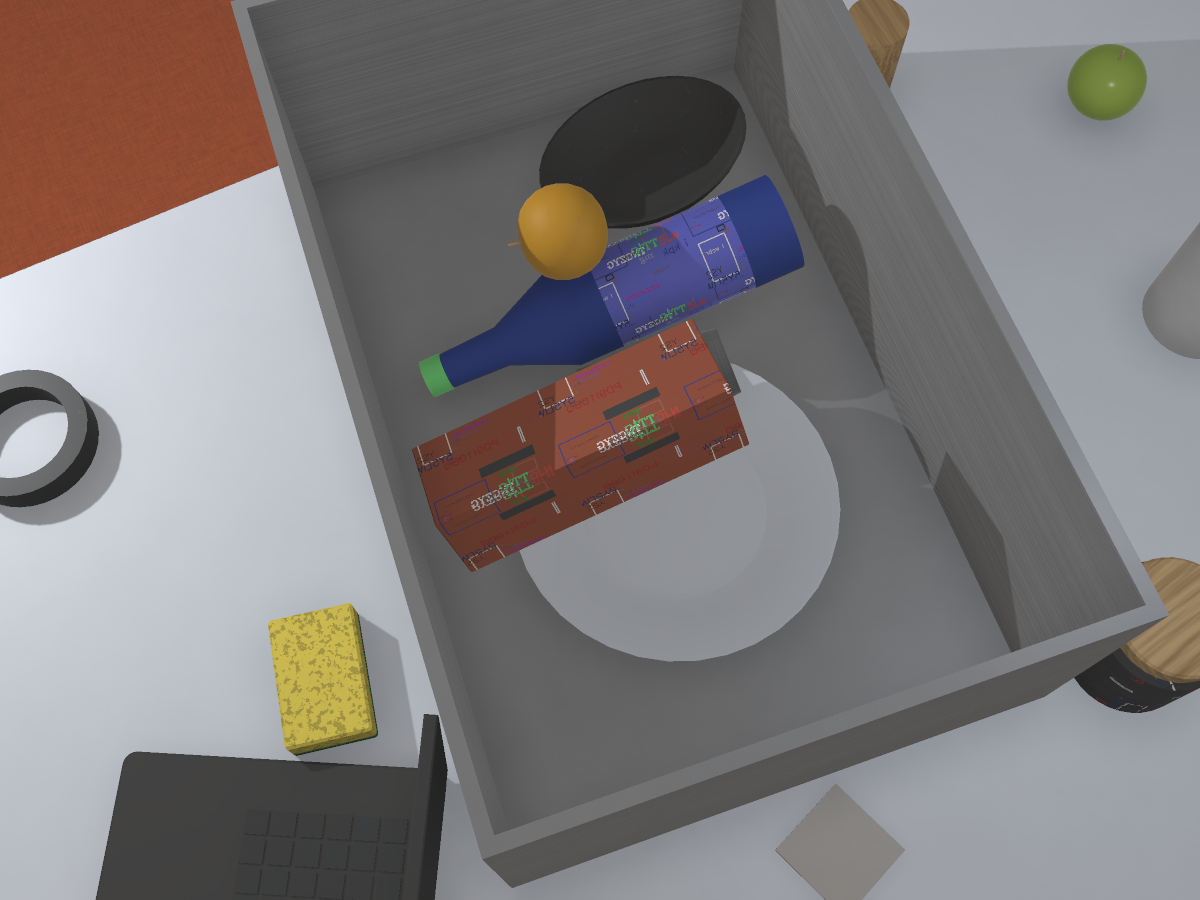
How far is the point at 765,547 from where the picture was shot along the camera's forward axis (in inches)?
37.30

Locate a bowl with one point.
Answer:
(648, 148)

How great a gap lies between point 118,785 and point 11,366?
35.7cm

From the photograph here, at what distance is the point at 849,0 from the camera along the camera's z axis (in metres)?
1.157

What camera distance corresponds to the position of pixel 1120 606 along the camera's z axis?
740 mm

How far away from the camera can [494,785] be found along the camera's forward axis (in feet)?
2.872

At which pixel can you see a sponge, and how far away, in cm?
(322, 679), 89.2 cm

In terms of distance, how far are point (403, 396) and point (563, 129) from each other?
0.869 feet

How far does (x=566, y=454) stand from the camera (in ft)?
2.706

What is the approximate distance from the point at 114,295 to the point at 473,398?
0.313m

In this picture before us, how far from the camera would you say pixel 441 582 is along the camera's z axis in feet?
3.098

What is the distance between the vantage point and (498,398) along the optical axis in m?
1.002

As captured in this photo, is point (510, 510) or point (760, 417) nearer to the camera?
point (510, 510)

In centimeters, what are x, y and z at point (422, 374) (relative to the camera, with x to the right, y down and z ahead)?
(-13.6, -5.8, 97.8)

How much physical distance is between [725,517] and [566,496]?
6.45 inches

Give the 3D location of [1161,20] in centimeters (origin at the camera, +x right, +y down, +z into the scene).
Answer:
(50.6, -38.7, 114.6)

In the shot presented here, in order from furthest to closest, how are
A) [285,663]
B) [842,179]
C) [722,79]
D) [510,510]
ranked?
[722,79]
[842,179]
[285,663]
[510,510]

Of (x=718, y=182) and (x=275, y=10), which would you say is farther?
(x=718, y=182)

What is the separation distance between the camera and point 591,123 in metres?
1.073
